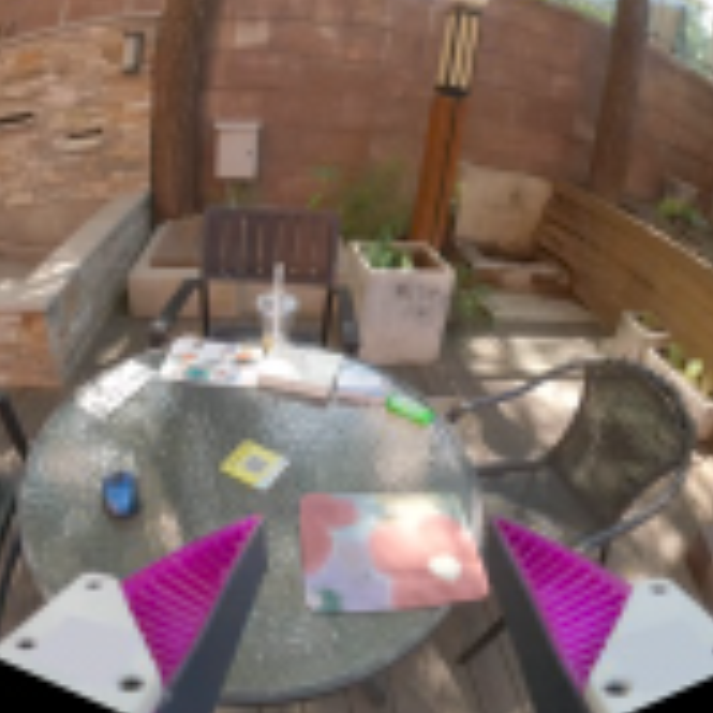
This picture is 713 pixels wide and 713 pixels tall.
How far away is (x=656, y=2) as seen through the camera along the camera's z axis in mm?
2774

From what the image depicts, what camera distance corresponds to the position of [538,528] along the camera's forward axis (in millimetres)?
1108

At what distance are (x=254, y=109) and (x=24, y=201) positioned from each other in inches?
80.19

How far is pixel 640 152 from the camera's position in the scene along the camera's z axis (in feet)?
12.07

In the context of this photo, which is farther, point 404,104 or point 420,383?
point 404,104

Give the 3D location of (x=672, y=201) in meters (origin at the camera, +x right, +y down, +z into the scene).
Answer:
(2.539, -1.258, 2.997)

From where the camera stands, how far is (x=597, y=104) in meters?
3.39

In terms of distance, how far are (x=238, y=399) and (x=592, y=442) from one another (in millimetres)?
950

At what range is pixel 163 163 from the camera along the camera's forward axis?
9.763 ft

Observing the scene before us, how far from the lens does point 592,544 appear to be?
0.81 m

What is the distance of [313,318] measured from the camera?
2.65 meters

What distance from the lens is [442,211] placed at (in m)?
2.52

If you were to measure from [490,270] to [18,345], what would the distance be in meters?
3.06

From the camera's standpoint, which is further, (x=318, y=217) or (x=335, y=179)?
(x=335, y=179)

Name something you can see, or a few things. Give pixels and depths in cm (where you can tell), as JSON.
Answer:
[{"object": "round glass table", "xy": [179, 410]}, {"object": "white planter", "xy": [399, 292], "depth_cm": 213.7}, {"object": "brick wall", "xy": [286, 77], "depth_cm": 306.1}]

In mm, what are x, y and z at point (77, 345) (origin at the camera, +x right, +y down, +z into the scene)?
(-1383, -50, 2029)

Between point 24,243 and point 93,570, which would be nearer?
point 93,570

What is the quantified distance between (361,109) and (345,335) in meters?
2.73
